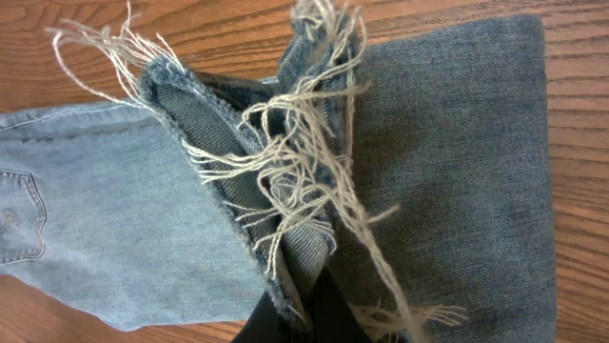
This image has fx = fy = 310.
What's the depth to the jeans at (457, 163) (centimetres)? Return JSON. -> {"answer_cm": 19.8}
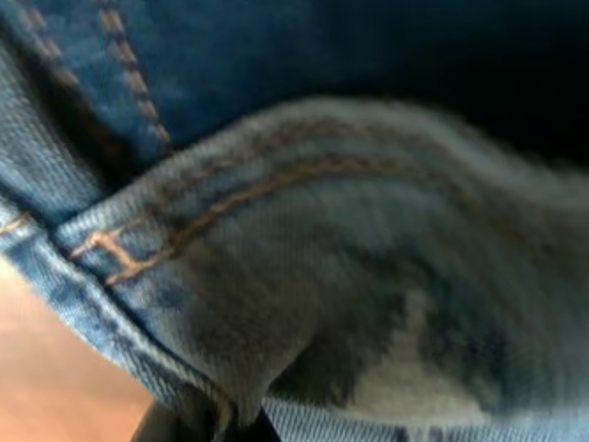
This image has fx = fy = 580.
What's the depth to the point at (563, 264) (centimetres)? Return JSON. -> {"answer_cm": 9.8}
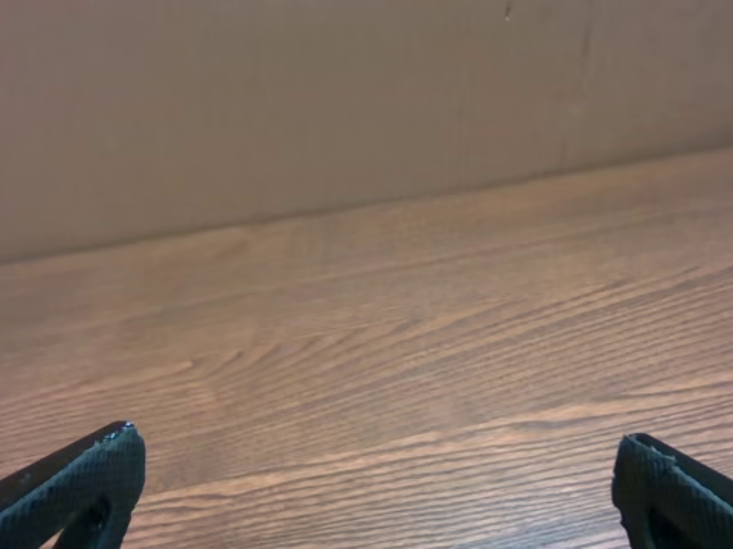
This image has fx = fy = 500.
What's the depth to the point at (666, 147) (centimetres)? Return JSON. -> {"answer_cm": 64.8}
